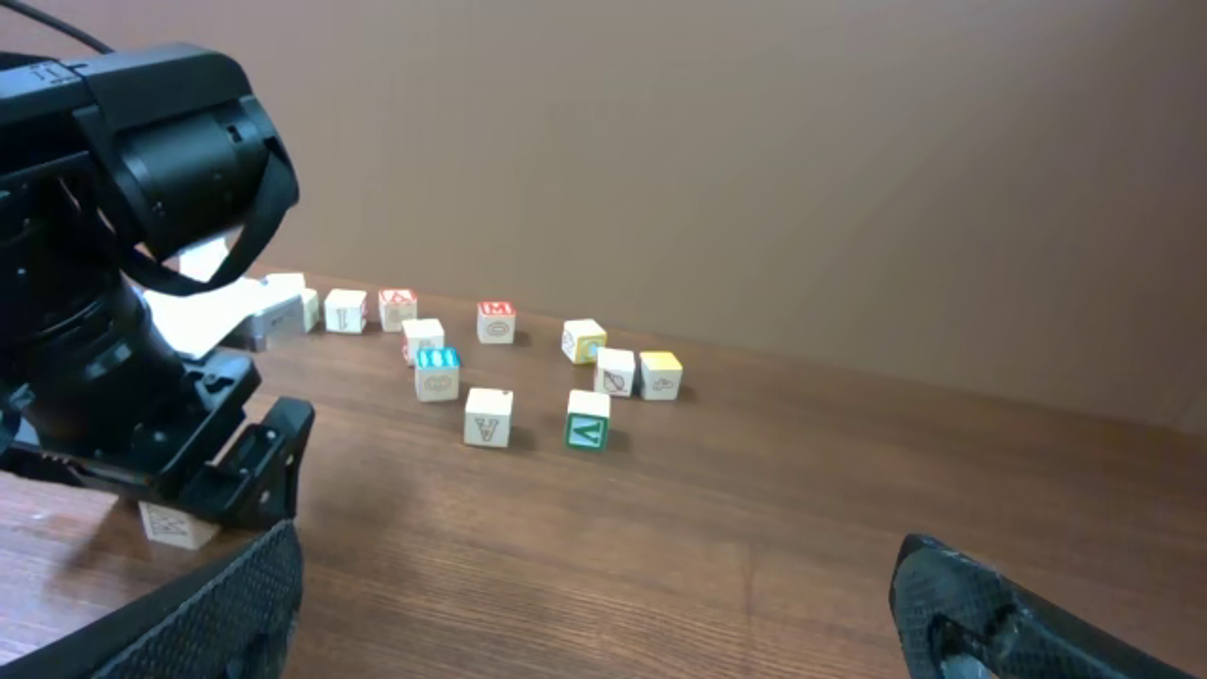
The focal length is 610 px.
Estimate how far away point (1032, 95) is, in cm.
51.0
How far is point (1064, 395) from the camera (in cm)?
61.4
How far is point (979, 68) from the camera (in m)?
0.51
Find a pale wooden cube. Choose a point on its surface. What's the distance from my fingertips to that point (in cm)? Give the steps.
Where the fingertips would meet: pixel (596, 562), depth ≈ 9.5 cm
Pale wooden cube: pixel (174, 529), depth ≈ 31.2 cm
Ahead = object depth - fingertip depth = 31.2 - 9.5 = 21.7 cm
Right of the fingertips ≈ -21.8 cm
Down from the fingertips ≈ 6.4 cm
Total distance = √(ahead² + right² + down²) = √(21.7² + (-21.8)² + 6.4²) = 31.4 cm
